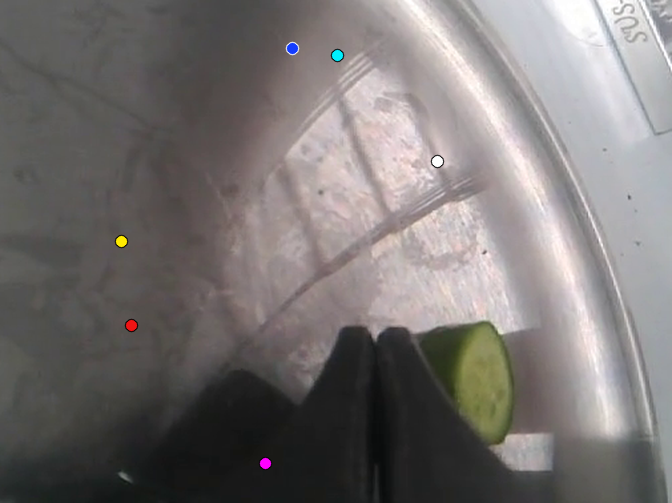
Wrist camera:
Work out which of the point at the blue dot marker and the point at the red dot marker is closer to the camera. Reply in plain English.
Comparing the point at the blue dot marker with the point at the red dot marker, the nearer to the camera is the point at the red dot marker.
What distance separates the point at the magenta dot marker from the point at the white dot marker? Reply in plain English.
The estimated distance from the point at the white dot marker to the point at the magenta dot marker is 113 mm.
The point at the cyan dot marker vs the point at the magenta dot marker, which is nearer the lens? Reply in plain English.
For the point at the cyan dot marker versus the point at the magenta dot marker, closer to the camera is the point at the magenta dot marker.
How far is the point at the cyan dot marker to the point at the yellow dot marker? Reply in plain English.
The 3D distance between the point at the cyan dot marker and the point at the yellow dot marker comes to 73 mm.
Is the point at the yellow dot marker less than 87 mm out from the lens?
No.
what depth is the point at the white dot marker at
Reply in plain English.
The point at the white dot marker has a depth from the camera of 173 mm.
